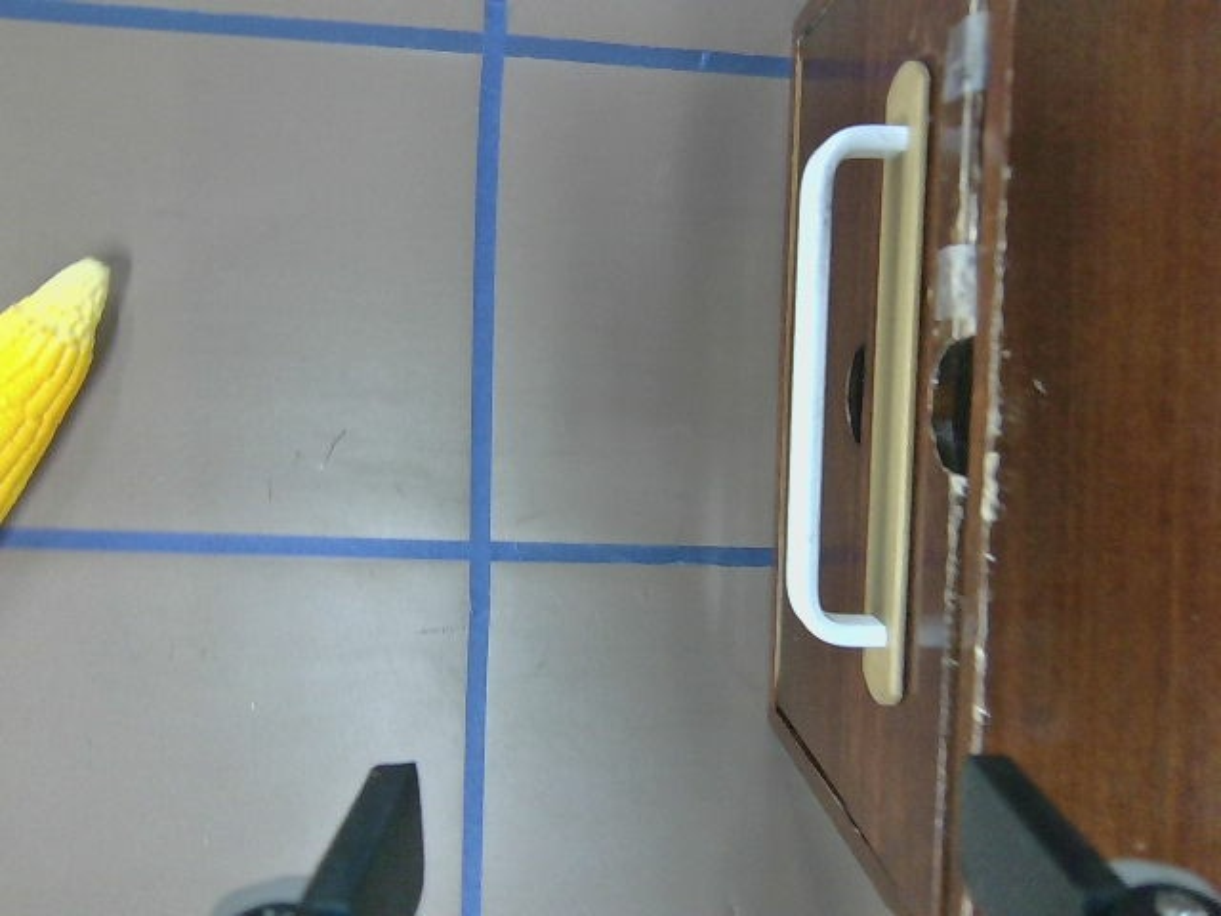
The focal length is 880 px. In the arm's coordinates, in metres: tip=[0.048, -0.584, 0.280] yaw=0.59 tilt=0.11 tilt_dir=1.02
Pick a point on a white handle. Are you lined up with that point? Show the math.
White handle: at (809, 384)
Spot straight below the gripper: (588, 537)
Gap right in the picture: about 0.068 m
Gap up in the picture: about 0.073 m
Picture right, in the arm's axes = (cos(yaw), sin(yaw)) = (cos(0.59), sin(0.59)) = (0.831, 0.556)
Picture up, in the arm's axes = (-sin(yaw), cos(yaw)) = (-0.556, 0.831)
Move = gap right * picture right + gap up * picture up = 0.068 * (0.831, 0.556) + 0.073 * (-0.556, 0.831) = (0.016, 0.098) m
Target = tip + move = (0.048, -0.584) + (0.016, 0.098) = (0.064, -0.486) m
Length of the move = sqrt(0.016^2 + 0.098^2) = 0.099 m
Lined up (within 0.02 m)? 0.099 >= 0.02, so no
